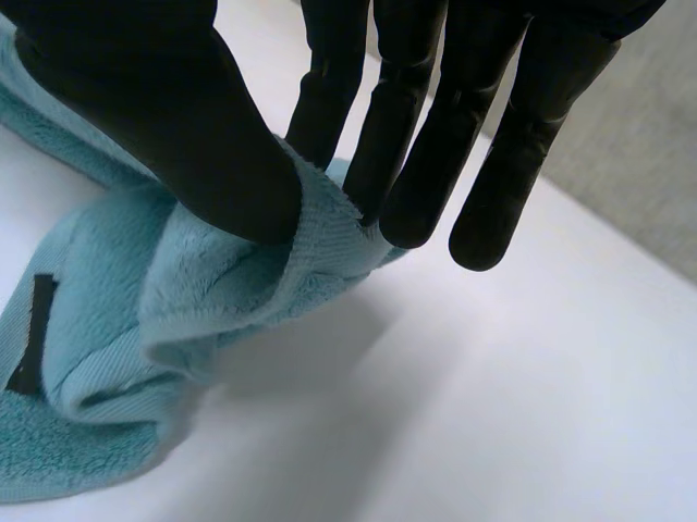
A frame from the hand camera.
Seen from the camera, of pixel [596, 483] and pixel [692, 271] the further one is pixel [692, 271].
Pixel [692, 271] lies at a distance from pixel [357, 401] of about 57 cm.
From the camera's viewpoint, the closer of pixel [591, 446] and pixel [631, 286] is pixel [591, 446].
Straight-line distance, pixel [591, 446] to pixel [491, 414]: 8 cm.
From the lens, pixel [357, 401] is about 26 cm away.
